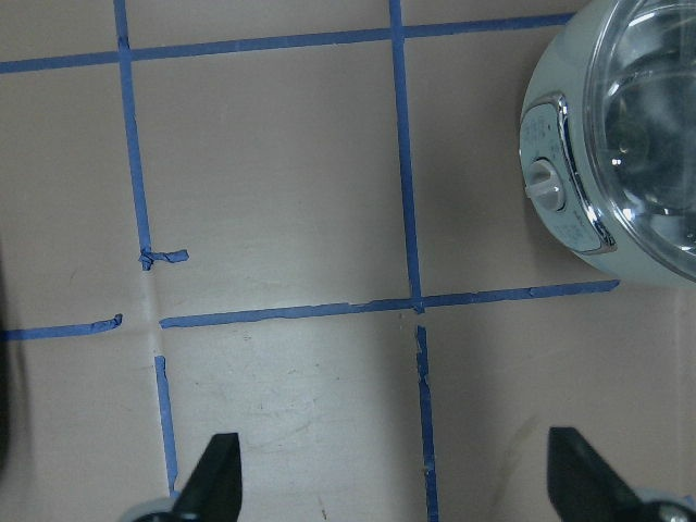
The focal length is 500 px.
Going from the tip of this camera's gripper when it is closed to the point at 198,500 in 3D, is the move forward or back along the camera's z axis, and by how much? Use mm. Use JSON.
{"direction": "back", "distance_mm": 48}

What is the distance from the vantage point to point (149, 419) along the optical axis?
462 mm

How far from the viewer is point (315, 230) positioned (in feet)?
1.475

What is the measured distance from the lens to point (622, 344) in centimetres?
45.8

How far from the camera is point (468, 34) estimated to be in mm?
437

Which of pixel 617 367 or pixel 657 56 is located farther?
pixel 617 367

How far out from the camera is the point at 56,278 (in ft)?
1.483

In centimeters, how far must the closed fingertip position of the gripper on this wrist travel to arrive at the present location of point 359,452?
32.8

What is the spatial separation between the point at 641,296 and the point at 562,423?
0.447ft

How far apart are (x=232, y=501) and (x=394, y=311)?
1.074 feet

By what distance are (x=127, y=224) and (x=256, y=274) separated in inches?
4.81

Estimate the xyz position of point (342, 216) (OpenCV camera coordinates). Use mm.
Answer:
(-10, -39, 449)

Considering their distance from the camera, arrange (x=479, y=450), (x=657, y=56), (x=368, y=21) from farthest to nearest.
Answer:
(x=479, y=450) > (x=368, y=21) > (x=657, y=56)

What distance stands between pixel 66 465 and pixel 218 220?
27.0 centimetres

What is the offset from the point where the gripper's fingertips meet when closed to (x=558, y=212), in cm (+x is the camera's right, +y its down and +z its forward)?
(13.9, -9.3, 20.9)

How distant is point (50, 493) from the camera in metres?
0.467

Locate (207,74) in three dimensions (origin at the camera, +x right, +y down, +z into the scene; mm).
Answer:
(-127, -162, 438)

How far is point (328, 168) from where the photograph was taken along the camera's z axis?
1.461 ft

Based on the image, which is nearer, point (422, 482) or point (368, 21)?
point (368, 21)

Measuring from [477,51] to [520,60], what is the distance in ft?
0.124

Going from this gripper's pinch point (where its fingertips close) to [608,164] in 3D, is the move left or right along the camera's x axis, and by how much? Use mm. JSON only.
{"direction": "right", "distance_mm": 152}

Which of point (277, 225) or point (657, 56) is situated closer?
point (657, 56)

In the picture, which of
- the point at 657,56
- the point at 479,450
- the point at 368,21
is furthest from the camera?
the point at 479,450

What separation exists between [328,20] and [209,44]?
0.106 metres

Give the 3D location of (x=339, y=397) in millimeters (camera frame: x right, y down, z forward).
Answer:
(-12, 126, 461)

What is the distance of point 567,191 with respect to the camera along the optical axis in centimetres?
34.6

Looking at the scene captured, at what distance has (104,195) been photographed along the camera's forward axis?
1.465ft
